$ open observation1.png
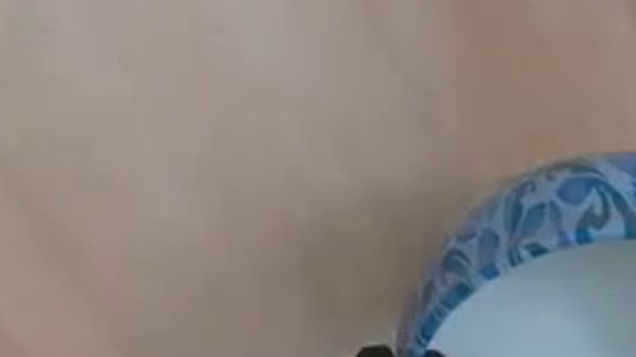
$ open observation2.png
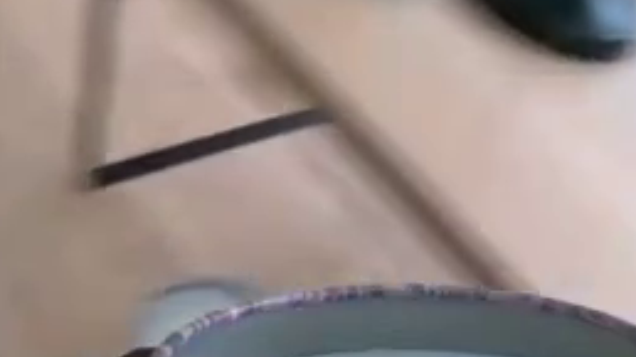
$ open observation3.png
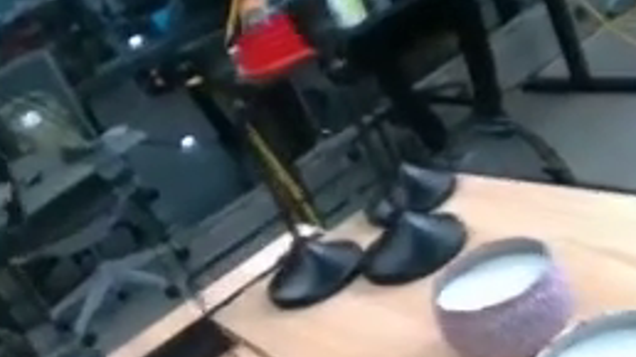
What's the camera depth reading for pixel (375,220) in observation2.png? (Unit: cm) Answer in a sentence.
The estimated depth of pixel (375,220) in observation2.png from the camera is 39.9 cm.
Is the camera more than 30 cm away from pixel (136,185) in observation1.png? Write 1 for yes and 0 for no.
0
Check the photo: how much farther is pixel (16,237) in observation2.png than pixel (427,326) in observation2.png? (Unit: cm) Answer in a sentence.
With pixel (427,326) in observation2.png set to zero depth, pixel (16,237) in observation2.png sits at 23.5 cm.
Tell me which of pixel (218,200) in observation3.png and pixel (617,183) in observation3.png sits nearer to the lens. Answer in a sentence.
Comparing pixel (218,200) in observation3.png and pixel (617,183) in observation3.png, the smaller distance from the camera belongs to pixel (617,183) in observation3.png.
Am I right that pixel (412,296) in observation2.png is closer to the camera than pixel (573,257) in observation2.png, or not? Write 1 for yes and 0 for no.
1
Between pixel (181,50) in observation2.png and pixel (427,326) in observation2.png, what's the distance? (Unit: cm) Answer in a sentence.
As the crow flies, pixel (181,50) in observation2.png to pixel (427,326) in observation2.png is 37.8 cm.
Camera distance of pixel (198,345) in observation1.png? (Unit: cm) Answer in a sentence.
In camera coordinates, pixel (198,345) in observation1.png has a depth of 14.7 cm.
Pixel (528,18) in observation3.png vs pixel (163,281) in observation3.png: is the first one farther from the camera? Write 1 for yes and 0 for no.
1
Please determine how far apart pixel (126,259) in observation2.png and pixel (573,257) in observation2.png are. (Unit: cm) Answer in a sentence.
The Euclidean distance from pixel (126,259) in observation2.png to pixel (573,257) in observation2.png measures 21.0 cm.
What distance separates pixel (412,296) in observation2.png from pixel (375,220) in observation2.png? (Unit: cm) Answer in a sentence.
From pixel (412,296) in observation2.png to pixel (375,220) in observation2.png it is 29.6 cm.
